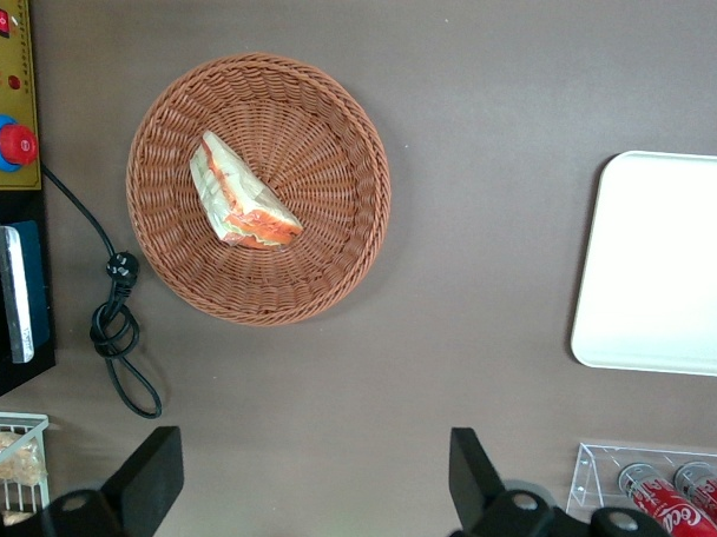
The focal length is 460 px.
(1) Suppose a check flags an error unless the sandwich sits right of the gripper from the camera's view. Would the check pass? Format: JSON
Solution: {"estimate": "no"}
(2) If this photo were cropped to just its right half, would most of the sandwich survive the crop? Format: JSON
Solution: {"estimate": "no"}
